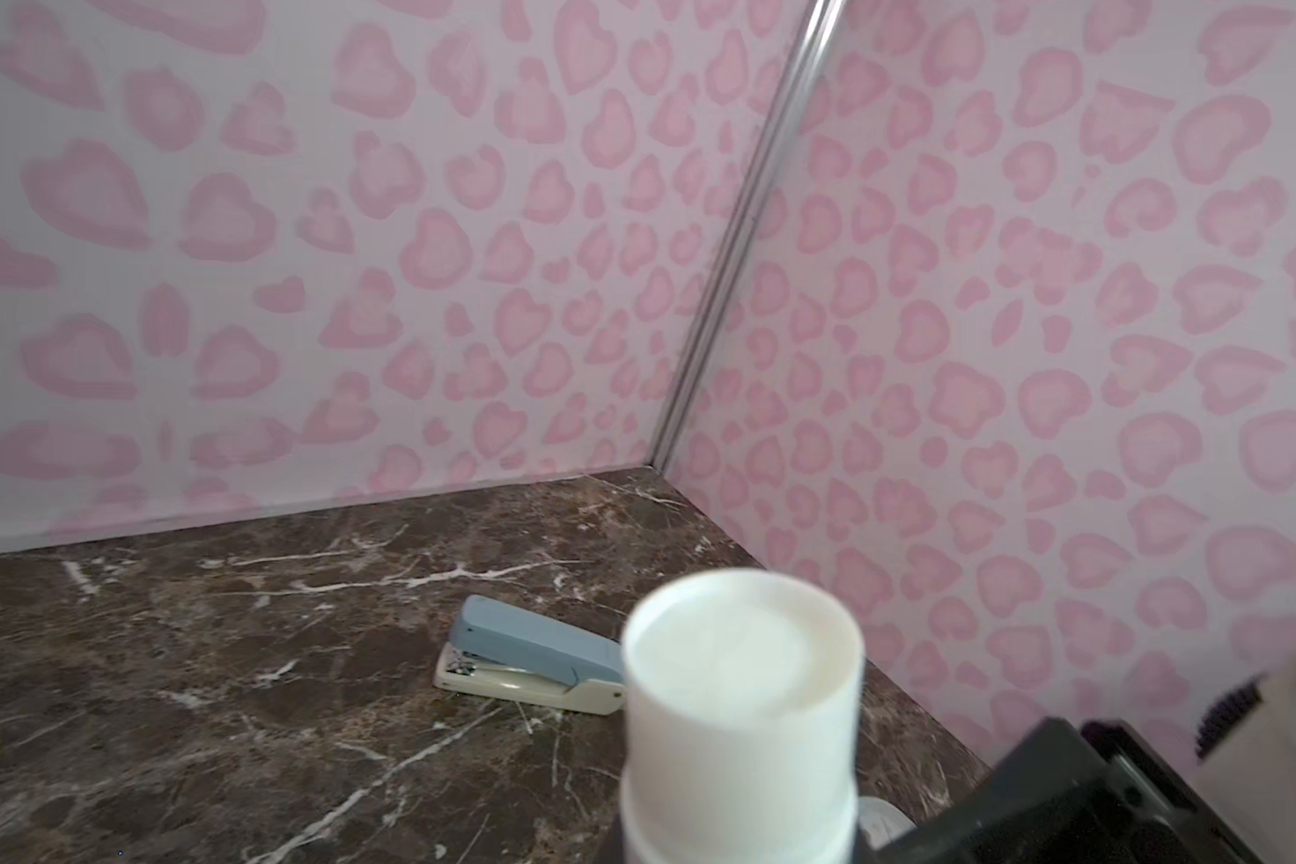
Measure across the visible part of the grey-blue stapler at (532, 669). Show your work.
True size ≈ 6.9 cm
Edges: (526, 703), (542, 616)
Size in pixels = √((542 − 526)² + (703 − 616)²) = 88 px
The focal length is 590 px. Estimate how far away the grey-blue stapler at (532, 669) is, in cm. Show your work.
Distance = focal length × true size / size in pixels = 590 × 6.9 / 88 = 46.3 cm
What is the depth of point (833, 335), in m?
0.802
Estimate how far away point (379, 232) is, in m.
0.527
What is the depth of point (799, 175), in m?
0.806
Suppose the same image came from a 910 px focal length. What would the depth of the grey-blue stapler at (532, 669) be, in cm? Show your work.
Distance = focal length × true size / size in pixels = 910 × 6.9 / 88 = 71.4 cm
